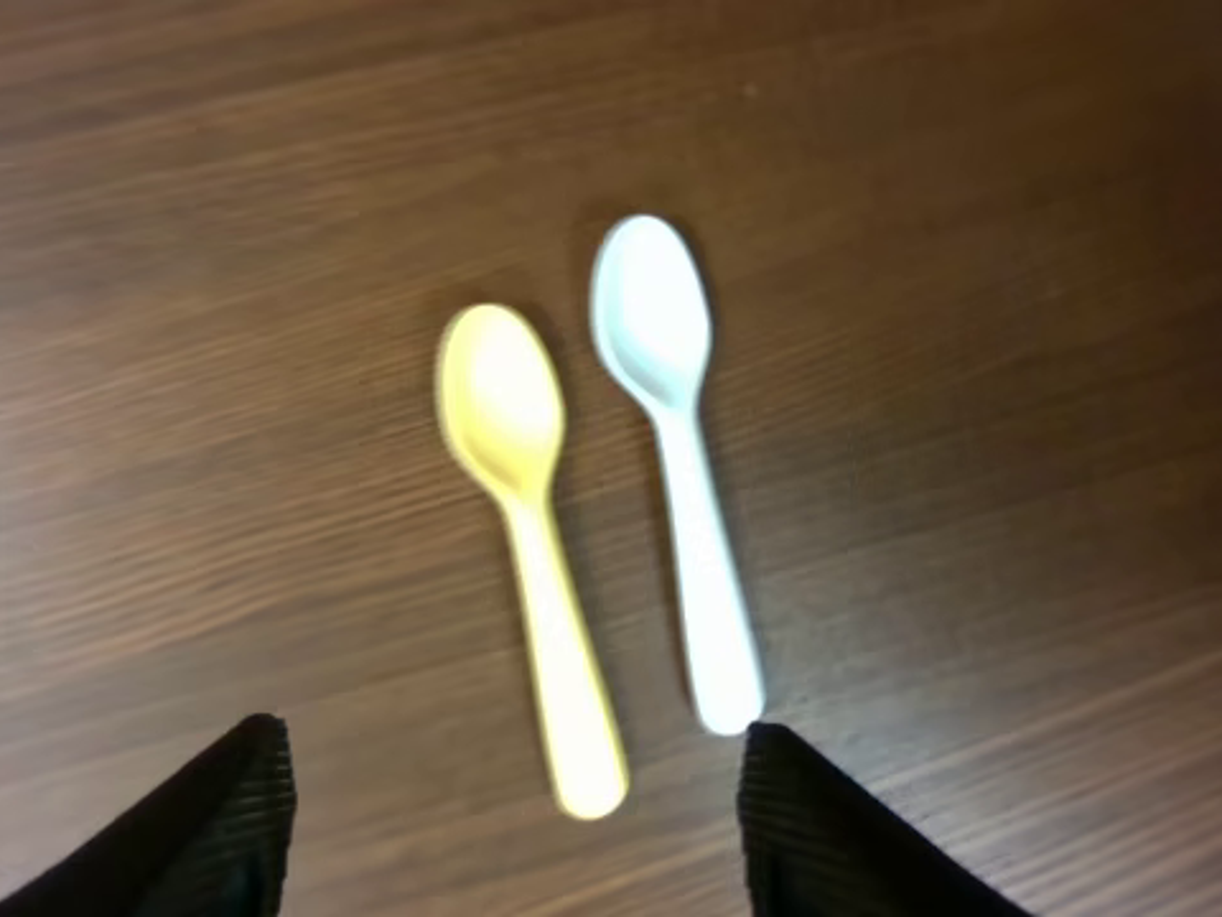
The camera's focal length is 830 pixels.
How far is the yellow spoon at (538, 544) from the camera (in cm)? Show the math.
Physical span ≈ 15.7 cm
Opposite edges: (471, 307), (614, 806)
Apparent span = √((614 − 471)² + (806 − 307)²) = 519 px
Distance from the camera = focal length × physical span ÷ apparent span = 830 × 15.7 ÷ 519 = 25.1 cm
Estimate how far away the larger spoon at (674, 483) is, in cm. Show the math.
Physical span ≈ 15.6 cm
Opposite edges: (635, 216), (710, 728)
Apparent span = √((710 − 635)² + (728 − 216)²) = 517 px
Distance from the camera = focal length × physical span ÷ apparent span = 830 × 15.6 ÷ 517 = 25.0 cm
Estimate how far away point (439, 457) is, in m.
0.243
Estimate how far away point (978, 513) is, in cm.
26.7
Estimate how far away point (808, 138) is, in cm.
24.6
